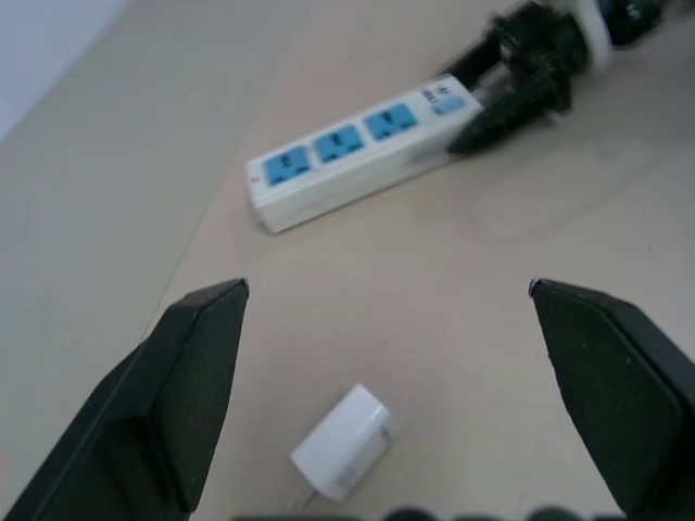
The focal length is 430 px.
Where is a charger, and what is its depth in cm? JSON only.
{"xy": [339, 457], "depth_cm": 18.9}
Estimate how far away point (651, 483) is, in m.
0.07
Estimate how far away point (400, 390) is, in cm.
22.5
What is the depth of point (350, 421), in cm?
19.7
